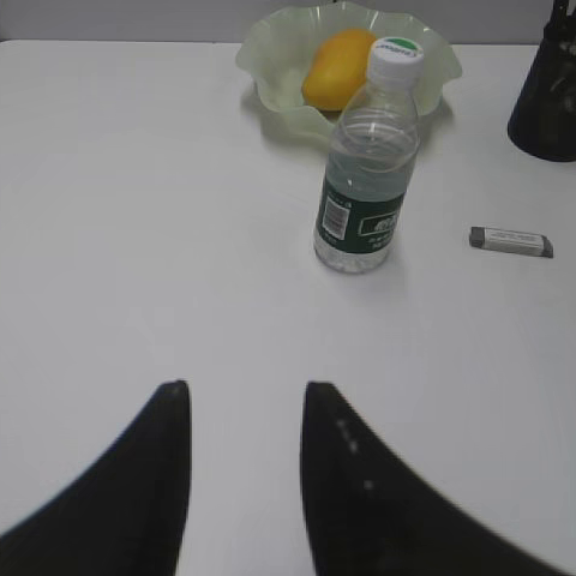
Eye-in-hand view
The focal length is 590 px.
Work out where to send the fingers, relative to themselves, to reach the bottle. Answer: 0.085m to the right; 0.015m up; 0.277m forward
